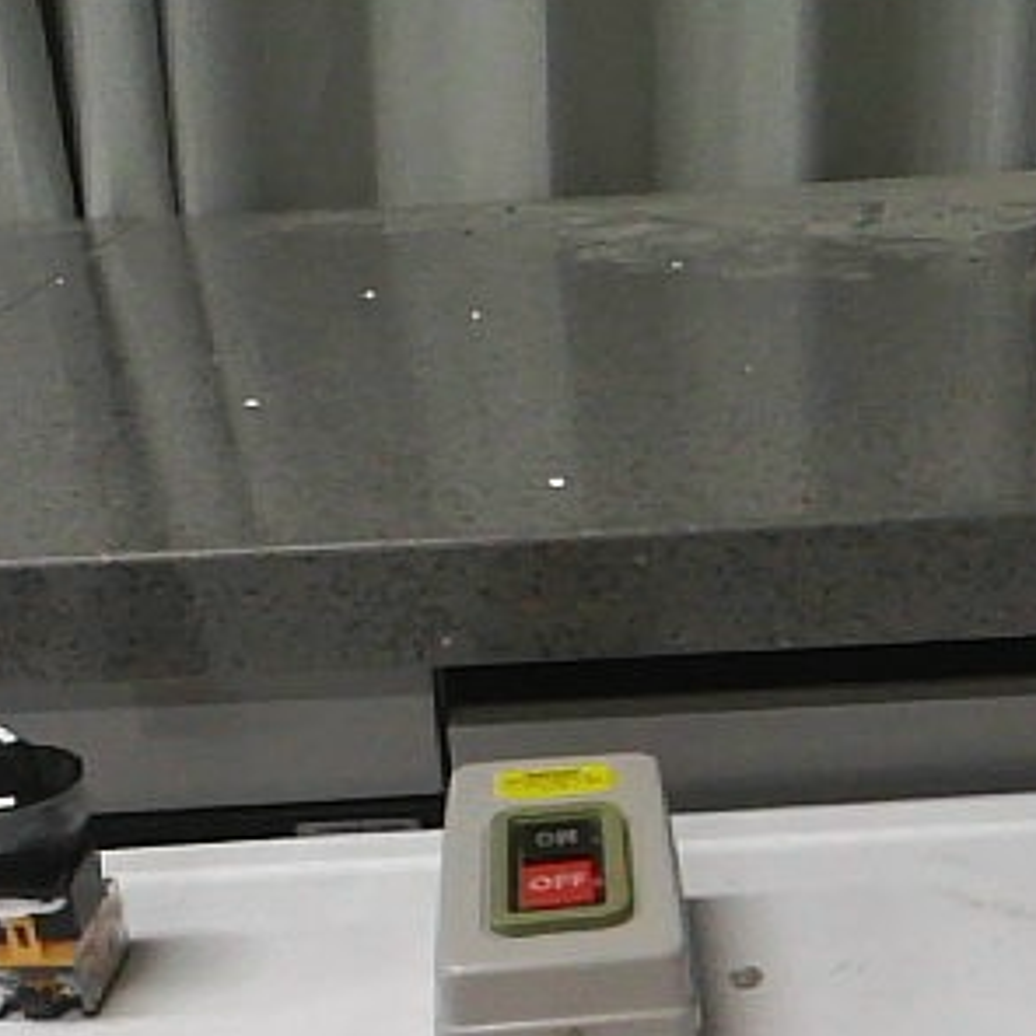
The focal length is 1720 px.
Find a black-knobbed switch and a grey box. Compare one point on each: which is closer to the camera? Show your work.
Black-knobbed switch: at (22, 873), depth ≈ 43.2 cm
Grey box: at (565, 932), depth ≈ 38.7 cm
Comparison: 38.7 < 43.2
Answer: grey box
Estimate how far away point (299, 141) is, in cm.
106.5
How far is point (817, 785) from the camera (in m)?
0.542
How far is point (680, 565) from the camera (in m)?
0.491
